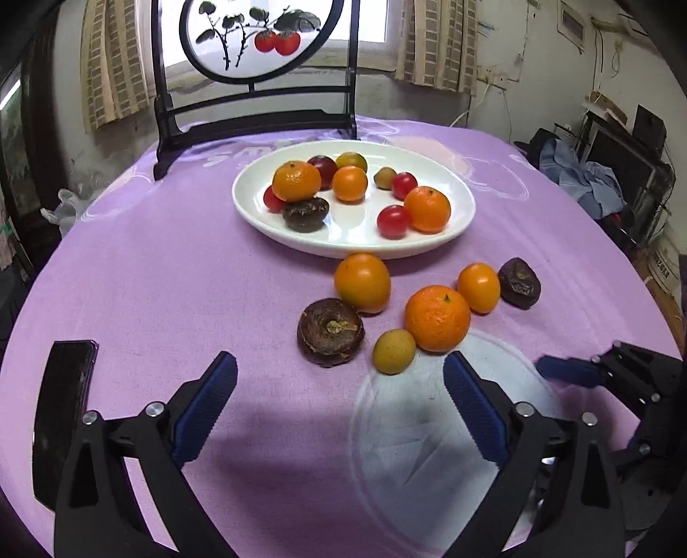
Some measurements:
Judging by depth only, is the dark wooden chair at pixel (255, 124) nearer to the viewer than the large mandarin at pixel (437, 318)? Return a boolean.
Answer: False
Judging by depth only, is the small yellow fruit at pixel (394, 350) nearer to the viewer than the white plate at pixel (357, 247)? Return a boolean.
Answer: True
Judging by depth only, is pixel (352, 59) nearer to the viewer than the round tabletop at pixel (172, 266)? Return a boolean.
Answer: False
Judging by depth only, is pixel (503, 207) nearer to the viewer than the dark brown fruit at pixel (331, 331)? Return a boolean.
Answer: False
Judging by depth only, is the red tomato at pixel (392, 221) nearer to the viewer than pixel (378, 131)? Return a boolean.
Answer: True
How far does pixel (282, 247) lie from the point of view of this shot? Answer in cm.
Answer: It's about 22.7 cm away.
